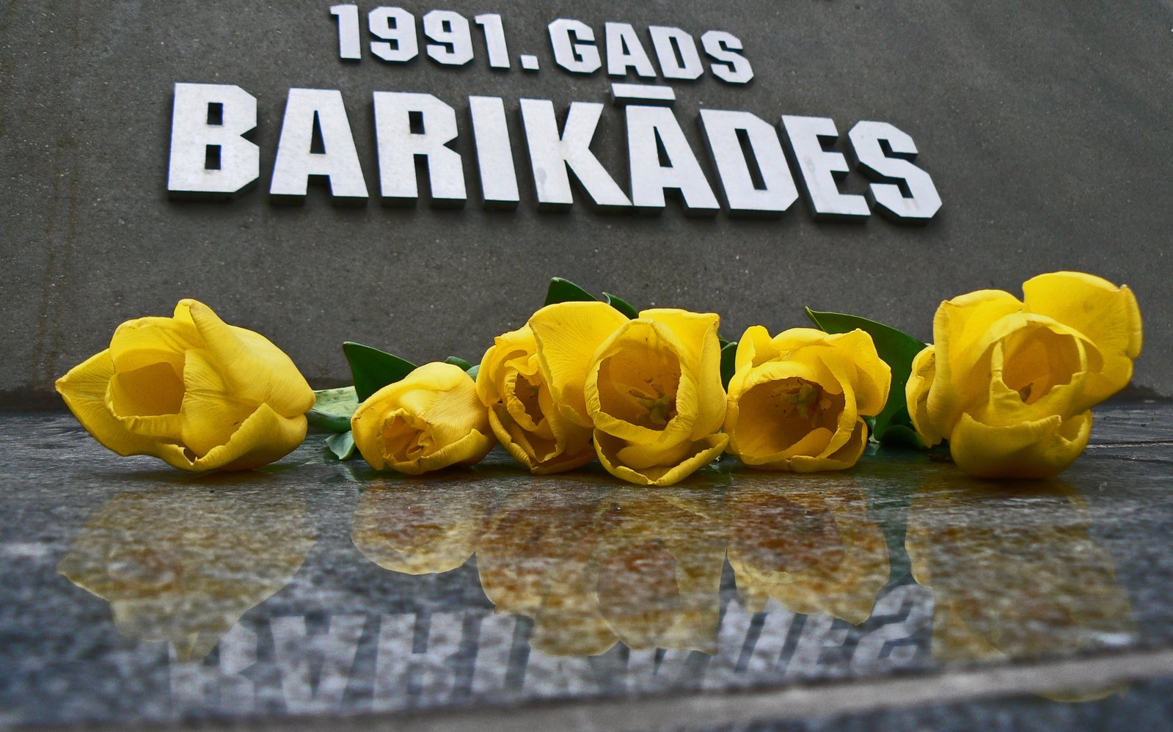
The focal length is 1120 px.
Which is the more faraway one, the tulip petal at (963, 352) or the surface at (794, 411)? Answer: surface at (794, 411)
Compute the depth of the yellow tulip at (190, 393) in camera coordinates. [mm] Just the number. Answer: 306
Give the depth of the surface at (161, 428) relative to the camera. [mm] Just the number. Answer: 312
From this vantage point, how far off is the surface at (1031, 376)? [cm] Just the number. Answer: 29.2
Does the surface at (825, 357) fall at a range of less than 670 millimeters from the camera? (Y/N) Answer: Y
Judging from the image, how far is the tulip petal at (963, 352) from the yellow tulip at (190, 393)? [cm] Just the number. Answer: 20.6
